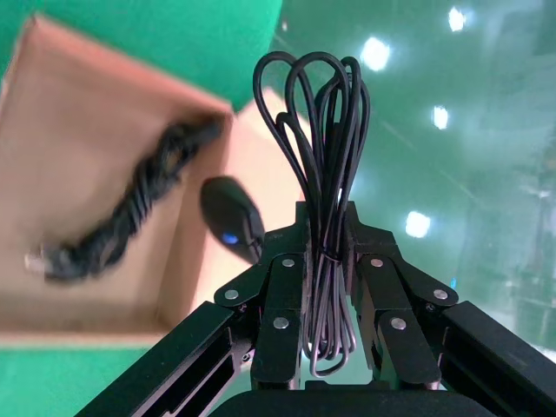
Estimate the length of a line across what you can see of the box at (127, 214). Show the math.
Real size ≈ 24.3 cm
Edges: (87, 344), (171, 77)
Size in pixels = √((171 − 87)² + (344 − 77)²) = 280 px
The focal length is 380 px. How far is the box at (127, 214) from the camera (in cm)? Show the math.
Depth = focal length × real size ÷ size in pixels = 380 × 24.3 ÷ 280 = 33.0 cm
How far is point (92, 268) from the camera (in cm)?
33.9
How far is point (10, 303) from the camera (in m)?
0.30
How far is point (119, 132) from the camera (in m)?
0.35
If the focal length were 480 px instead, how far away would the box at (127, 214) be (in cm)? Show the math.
Depth = focal length × real size ÷ size in pixels = 480 × 24.3 ÷ 280 = 41.7 cm
